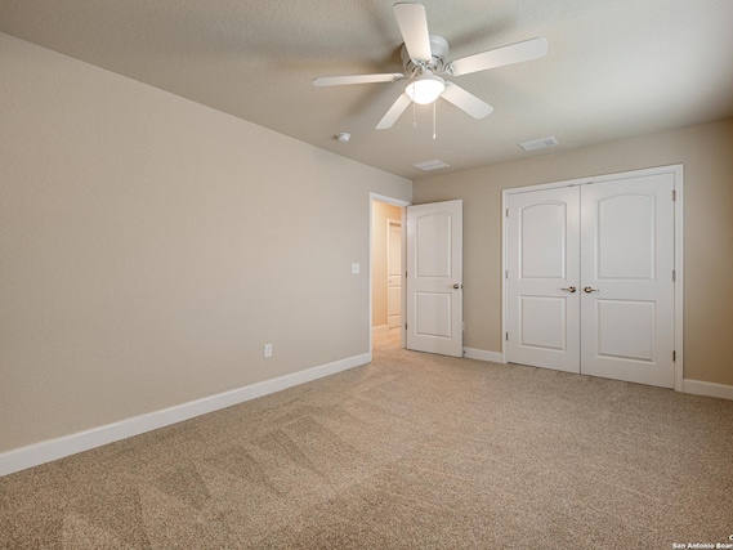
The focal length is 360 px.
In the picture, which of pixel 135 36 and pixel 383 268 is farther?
pixel 383 268

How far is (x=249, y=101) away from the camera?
2.90 m

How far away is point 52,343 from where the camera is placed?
90.3 inches

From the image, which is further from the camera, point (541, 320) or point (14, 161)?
point (541, 320)

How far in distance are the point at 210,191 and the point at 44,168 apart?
1049 mm

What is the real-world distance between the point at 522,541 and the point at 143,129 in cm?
339

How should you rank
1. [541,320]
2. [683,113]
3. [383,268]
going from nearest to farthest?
[683,113]
[541,320]
[383,268]

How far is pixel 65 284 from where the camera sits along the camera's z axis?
2340mm

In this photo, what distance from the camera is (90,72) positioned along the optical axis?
242cm

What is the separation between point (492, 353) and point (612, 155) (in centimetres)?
262

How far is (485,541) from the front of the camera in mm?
1557

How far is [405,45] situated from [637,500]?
266 cm

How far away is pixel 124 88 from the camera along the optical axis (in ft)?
8.43

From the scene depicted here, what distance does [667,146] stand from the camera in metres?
3.50

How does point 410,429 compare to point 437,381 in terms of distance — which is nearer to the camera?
point 410,429

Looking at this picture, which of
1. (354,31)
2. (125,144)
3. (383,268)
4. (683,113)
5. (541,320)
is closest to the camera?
(354,31)

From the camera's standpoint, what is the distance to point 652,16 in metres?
1.89

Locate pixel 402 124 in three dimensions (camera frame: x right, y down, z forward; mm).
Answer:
(332, -1378, 3306)

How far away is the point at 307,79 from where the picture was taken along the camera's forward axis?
255 cm

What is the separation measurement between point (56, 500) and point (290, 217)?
8.76 feet

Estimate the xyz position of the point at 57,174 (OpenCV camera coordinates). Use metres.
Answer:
(-1.95, -0.63, 2.31)

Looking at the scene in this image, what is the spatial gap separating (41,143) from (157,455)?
2068mm

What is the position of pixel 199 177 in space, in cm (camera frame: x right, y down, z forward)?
(-137, -80, 299)
